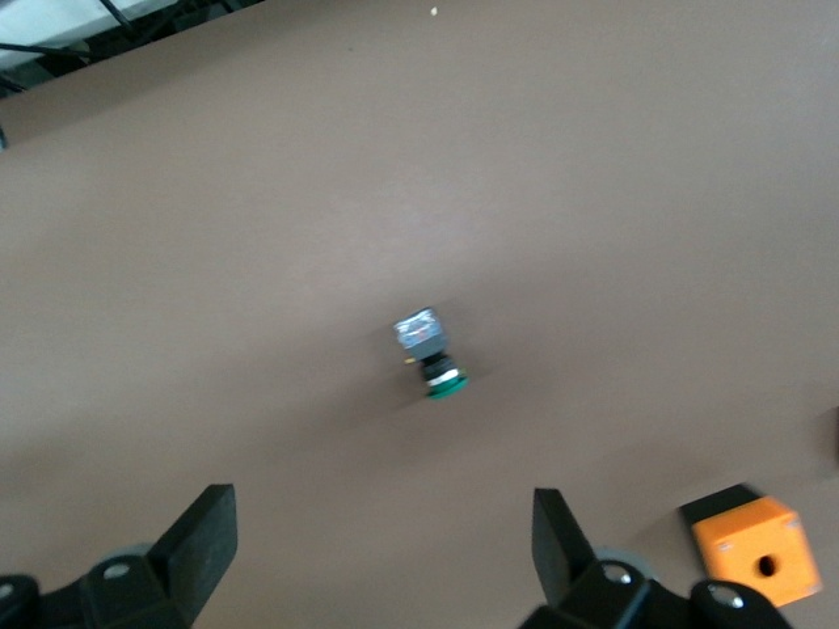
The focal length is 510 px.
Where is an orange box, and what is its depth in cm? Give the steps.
Pixel: (755, 556)
Opposite edges: (704, 568), (804, 528)
Span in pixels = √((804 - 704)² + (568 - 528)²) = 108 px
Physical span ≈ 8.9 cm
Distance = focal length · physical span / span in pixels = 510 · 8.9 / 108 = 42.0 cm
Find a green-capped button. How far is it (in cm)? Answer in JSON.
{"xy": [430, 358], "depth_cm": 45.6}
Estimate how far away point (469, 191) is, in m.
0.462
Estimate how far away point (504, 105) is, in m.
0.455
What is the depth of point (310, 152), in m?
0.456
